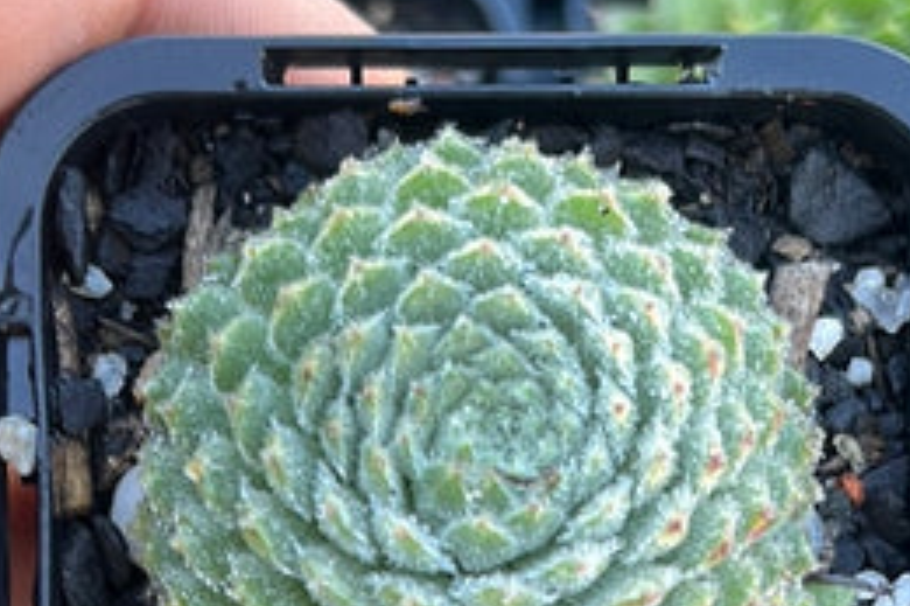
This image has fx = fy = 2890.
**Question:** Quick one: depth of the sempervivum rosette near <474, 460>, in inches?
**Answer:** The sempervivum rosette near <474, 460> sits about 7.1 inches away.

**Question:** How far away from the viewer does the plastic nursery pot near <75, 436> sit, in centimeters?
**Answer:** Somewhere near 21.1 centimeters.

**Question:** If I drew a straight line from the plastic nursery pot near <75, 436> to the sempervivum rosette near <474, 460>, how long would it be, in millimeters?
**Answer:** Roughly 42 millimeters in a straight line.

